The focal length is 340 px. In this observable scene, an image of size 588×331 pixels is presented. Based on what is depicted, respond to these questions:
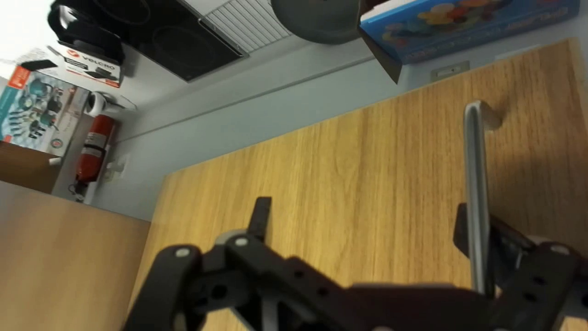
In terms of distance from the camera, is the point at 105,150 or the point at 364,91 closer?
the point at 364,91

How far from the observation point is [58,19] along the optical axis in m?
0.931

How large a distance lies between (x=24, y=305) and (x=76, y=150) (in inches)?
50.98

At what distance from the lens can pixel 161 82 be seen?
1.227 metres

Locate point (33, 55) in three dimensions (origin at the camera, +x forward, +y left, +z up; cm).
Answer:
(116.1, 90.2, 38.2)

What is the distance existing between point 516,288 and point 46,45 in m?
1.399

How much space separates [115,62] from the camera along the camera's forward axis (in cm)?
103.2

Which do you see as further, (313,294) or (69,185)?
(69,185)

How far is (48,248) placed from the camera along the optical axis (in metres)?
0.340

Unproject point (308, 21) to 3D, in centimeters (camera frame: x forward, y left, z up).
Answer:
(81.8, -3.2, 35.1)

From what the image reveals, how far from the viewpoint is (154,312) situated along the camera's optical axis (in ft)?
0.277

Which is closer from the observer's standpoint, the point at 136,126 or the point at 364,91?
the point at 364,91

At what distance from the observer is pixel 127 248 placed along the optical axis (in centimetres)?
40.6

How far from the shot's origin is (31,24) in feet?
3.308

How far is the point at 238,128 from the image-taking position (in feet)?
3.372

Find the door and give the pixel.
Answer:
(330,166)

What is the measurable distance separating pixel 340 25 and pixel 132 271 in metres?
0.692

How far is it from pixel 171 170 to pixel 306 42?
0.646 metres
